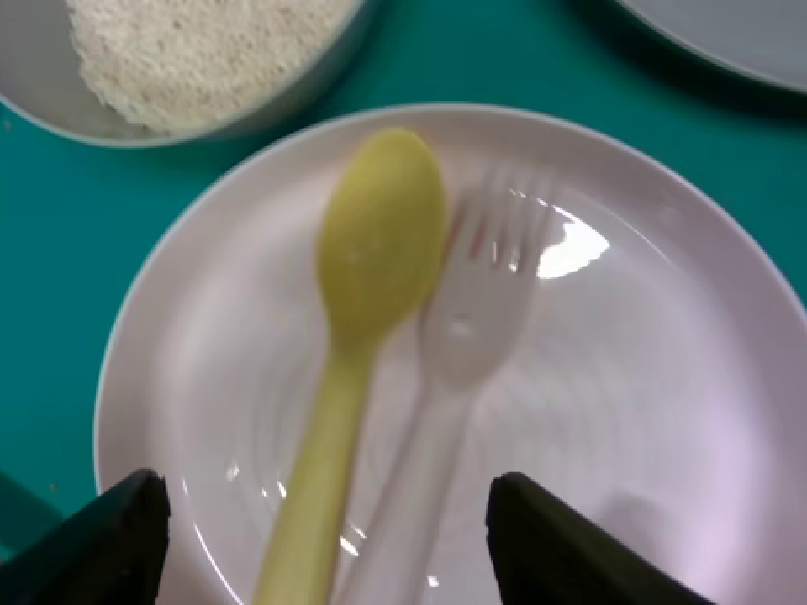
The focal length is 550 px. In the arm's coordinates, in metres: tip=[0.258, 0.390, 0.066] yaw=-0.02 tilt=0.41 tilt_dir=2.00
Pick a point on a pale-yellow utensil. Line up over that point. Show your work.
Pale-yellow utensil: at (385, 219)
Where the gripper would land: (366, 409)
Offset right in the image ≈ 0.005 m
Offset up in the image ≈ 0.053 m
Image right, in the arm's axes = (cos(yaw), sin(yaw)) = (cos(-0.02), sin(-0.02)) = (1.000, -0.020)
Image up, in the arm's axes = (-sin(yaw), cos(yaw)) = (0.020, 1.000)
Move = offset right · image right + offset up · image up = 0.005 · (1.000, -0.020) + 0.053 · (0.020, 1.000) = (0.006, 0.053) m
New position = tip + move = (0.258, 0.390) + (0.006, 0.053) = (0.264, 0.443) m
Distance to move = √(0.006² + 0.053²) = 0.053 m
Lined up before moving (within 0.02 m)? 0.053 ≥ 0.02, so no
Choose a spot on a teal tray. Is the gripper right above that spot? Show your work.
Teal tray: at (26, 219)
Where the gripper would land: (366, 409)
Offset right in the image ≈ -0.115 m
Offset up in the image ≈ 0.055 m
Image right, in the arm's axes = (cos(yaw), sin(yaw)) = (cos(-0.02), sin(-0.02)) = (1.000, -0.020)
Image up, in the arm's axes = (-sin(yaw), cos(yaw)) = (0.020, 1.000)
Move = offset right · image right + offset up · image up = -0.115 · (1.000, -0.020) + 0.055 · (0.020, 1.000) = (-0.114, 0.057) m
New position = tip + move = (0.258, 0.390) + (-0.114, 0.057) = (0.144, 0.447) m
Distance to move = √((-0.114)² + 0.057²) = 0.127 m
Lined up (within 0.02 m)? 0.127 ≥ 0.02, so no
